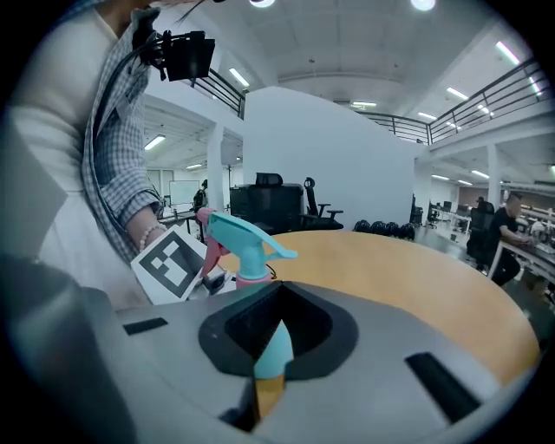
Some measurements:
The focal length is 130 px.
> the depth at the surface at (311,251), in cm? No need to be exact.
39
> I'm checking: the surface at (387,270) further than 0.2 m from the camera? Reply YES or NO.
YES
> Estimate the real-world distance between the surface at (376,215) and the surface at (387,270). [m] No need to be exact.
2.46
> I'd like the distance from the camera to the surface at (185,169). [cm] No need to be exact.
298
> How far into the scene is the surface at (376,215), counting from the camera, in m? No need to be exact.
2.17
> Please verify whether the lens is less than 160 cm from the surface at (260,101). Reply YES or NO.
NO
